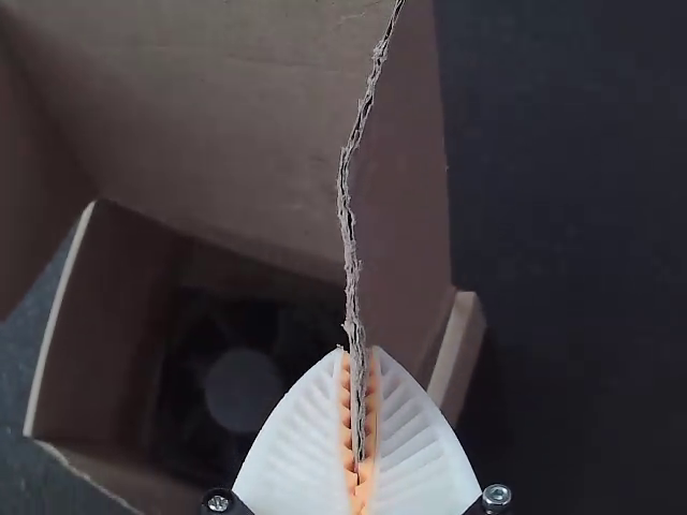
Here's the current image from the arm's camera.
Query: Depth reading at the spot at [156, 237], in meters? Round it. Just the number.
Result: 0.29
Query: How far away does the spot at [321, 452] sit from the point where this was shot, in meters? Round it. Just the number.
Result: 0.12
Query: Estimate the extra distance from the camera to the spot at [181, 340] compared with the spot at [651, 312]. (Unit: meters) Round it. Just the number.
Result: 0.05
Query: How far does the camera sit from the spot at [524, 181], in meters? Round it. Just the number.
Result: 0.29
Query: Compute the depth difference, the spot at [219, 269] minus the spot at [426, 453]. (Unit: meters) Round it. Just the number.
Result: 0.19
